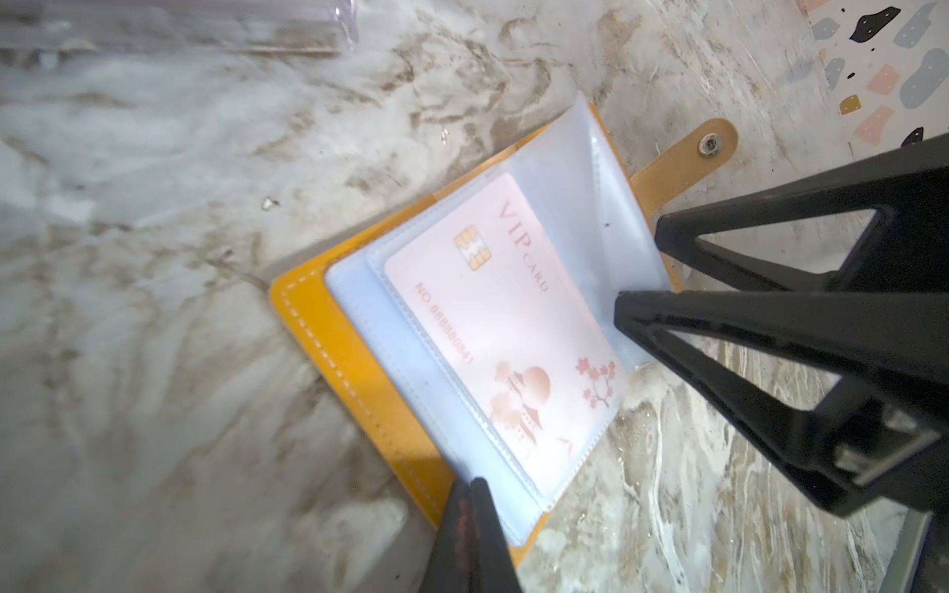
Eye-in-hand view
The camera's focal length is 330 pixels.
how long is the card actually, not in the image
86 mm

